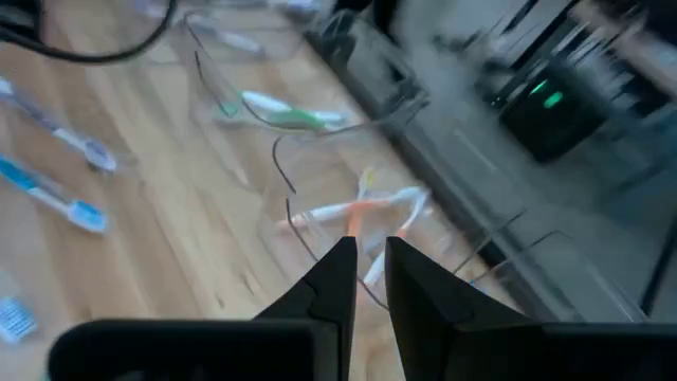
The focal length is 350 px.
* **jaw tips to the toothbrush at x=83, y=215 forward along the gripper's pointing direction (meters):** 0.149
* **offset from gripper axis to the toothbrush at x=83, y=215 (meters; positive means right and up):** -0.212, -0.056
